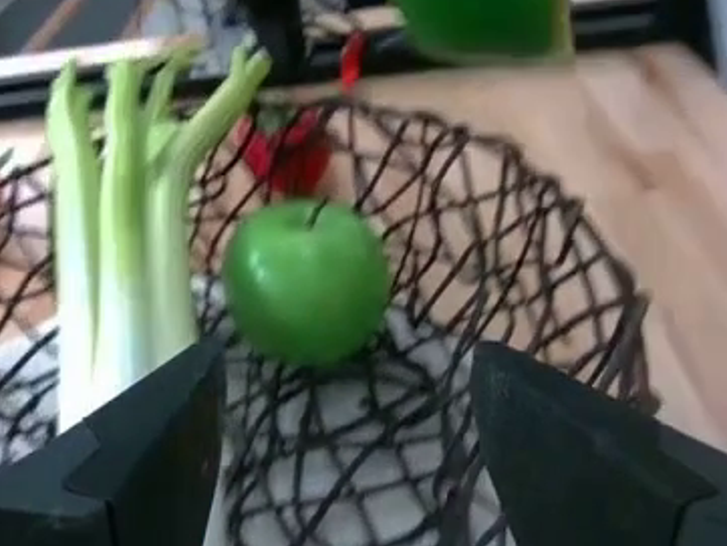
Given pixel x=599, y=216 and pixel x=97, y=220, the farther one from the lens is pixel x=599, y=216.
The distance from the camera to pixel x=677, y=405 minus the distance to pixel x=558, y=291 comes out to -6.0 cm.
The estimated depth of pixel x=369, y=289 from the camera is 29.7 cm.
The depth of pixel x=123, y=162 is 27.1 cm.
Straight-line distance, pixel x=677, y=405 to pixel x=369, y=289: 14.5 cm.
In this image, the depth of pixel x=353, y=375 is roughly 32.8 cm.
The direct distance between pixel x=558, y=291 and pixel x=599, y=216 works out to 8.0 cm.
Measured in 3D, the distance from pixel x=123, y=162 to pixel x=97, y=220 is 3.1 cm.
